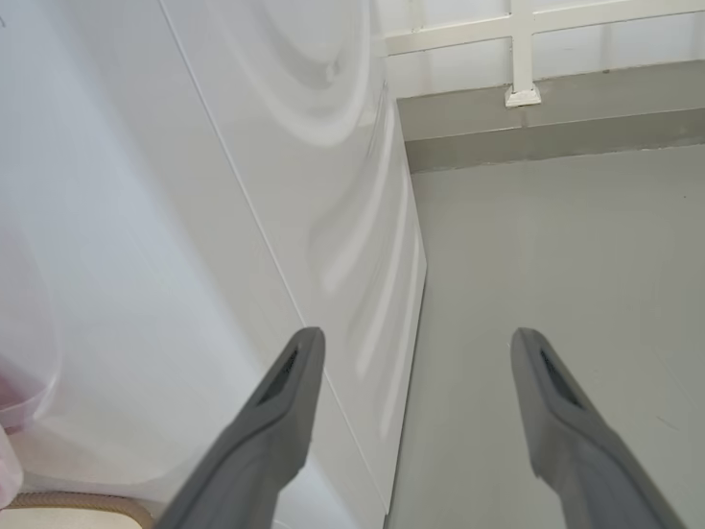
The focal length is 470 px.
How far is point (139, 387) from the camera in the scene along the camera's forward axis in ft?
0.91

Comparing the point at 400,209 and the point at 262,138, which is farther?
the point at 400,209

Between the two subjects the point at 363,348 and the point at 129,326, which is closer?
the point at 129,326

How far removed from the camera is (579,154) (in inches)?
34.45

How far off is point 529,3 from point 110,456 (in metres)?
0.93

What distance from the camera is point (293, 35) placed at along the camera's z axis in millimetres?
302

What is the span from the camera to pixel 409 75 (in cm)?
104.9

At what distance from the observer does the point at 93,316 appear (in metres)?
0.24

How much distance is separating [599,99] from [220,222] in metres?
0.94

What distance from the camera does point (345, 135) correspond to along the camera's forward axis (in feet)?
1.27

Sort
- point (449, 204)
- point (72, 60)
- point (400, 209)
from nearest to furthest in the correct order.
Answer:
point (72, 60), point (400, 209), point (449, 204)

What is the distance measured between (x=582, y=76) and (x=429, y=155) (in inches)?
16.58

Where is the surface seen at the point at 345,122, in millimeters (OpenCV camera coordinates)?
(-4, -117, 389)

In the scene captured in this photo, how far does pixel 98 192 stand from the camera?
0.19 metres

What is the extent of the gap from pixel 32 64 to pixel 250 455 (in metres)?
0.15

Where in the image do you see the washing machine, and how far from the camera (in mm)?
(222,161), 222 mm

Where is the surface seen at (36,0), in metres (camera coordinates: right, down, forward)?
(-0.093, -0.078, 0.146)

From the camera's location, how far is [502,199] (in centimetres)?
82.7
